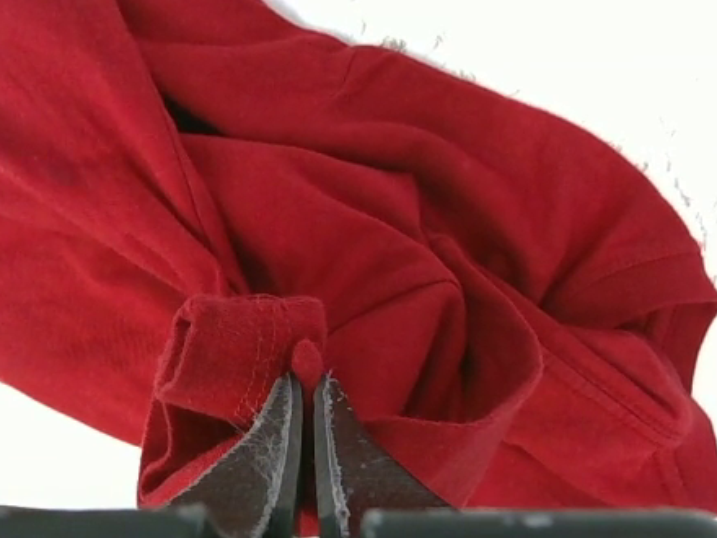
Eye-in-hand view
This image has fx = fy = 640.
the surface at (530, 352) depth from viewpoint:
9 inches
the surface at (266, 468) distance to camera:
4 inches
est. distance the surface at (530, 352) to the surface at (276, 144):
5 inches
range to the surface at (167, 67):
10 inches
distance between the surface at (266, 468) and the surface at (696, 444):
9 inches
measured depth of the surface at (232, 108):
10 inches
the surface at (346, 429) z-depth:
4 inches
